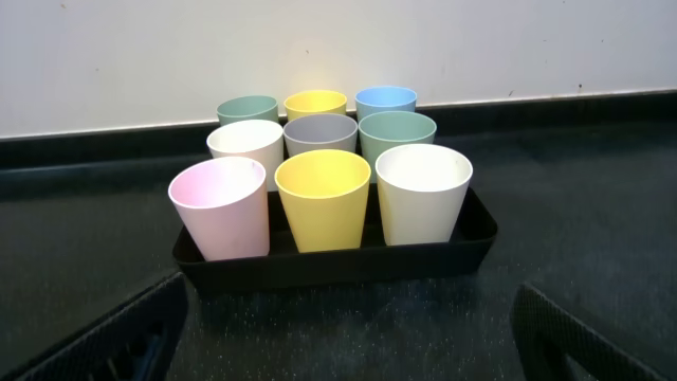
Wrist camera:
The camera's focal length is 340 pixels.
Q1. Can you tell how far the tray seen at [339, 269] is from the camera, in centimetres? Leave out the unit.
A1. 26.9

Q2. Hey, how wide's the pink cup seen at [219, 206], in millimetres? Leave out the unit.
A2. 65

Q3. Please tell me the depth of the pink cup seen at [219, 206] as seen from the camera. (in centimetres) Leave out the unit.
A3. 23.6

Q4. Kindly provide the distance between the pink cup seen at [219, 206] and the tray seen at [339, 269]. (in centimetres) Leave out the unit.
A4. 10.2

